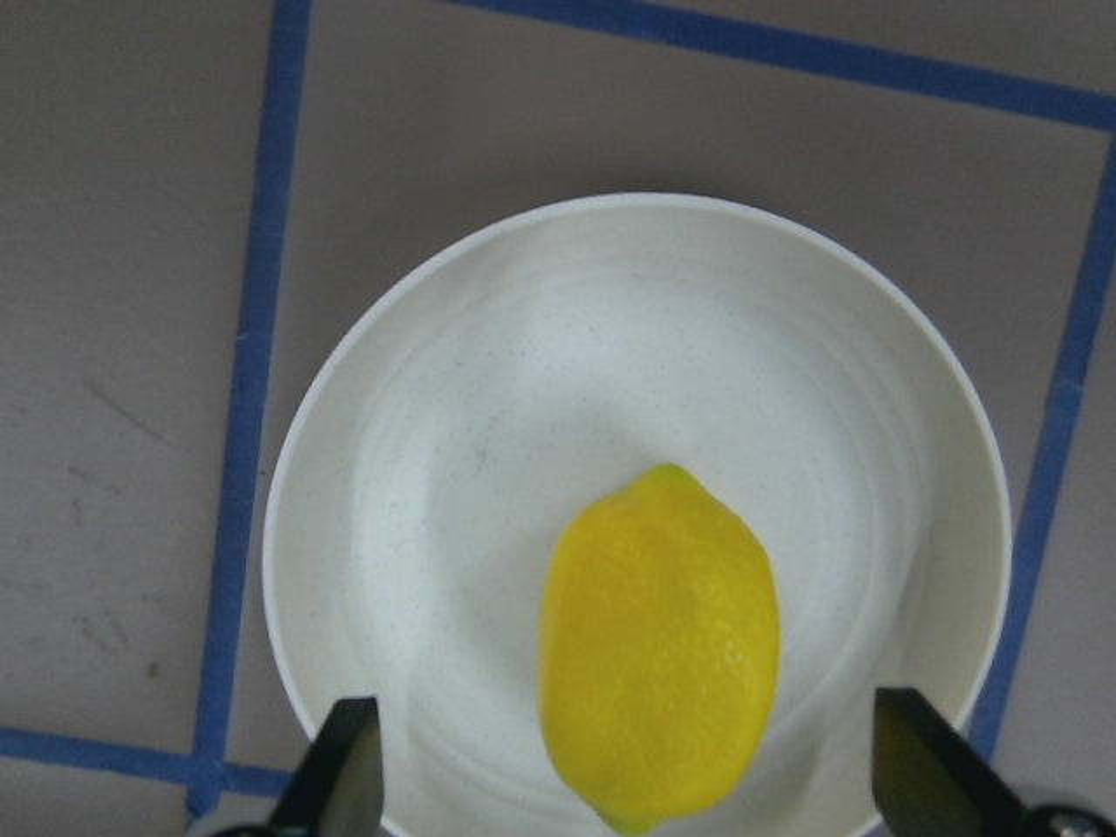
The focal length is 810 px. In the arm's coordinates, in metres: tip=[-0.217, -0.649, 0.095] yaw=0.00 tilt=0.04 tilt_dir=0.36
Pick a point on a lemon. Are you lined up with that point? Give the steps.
Lemon: pixel (658, 644)
Going straight down, the gripper lands at: (609, 660)
Offset right in the image ≈ 0.011 m
Offset up in the image ≈ 0.005 m
Image right, in the arm's axes = (cos(yaw), sin(yaw)) = (cos(0.00), sin(0.00)) = (1.000, 0.000)
Image up, in the arm's axes = (-sin(yaw), cos(yaw)) = (0.000, 1.000)
Move = offset right * image right + offset up * image up = 0.011 * (1.000, 0.000) + 0.005 * (0.000, 1.000) = (0.011, 0.005) m
Goal = tip + move = (-0.217, -0.649) + (0.011, 0.005) = (-0.206, -0.644) m
Distance to move = sqrt(0.011^2 + 0.005^2) = 0.012 m
Lined up (within 0.02 m)? 0.012 < 0.02, so yes
